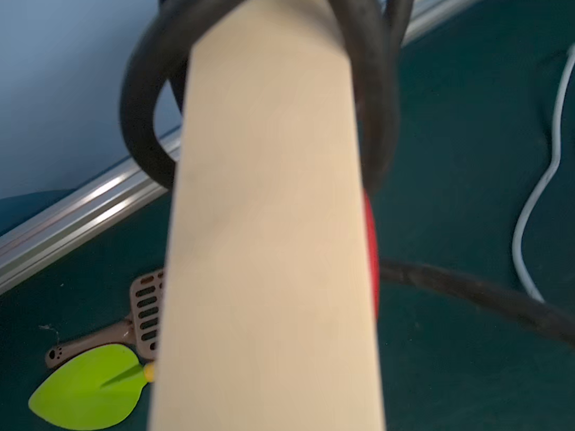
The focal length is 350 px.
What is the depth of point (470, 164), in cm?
37.4
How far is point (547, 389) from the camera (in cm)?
29.2
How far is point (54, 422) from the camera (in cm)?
31.3
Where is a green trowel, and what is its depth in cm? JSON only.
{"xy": [86, 398], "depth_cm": 31.9}
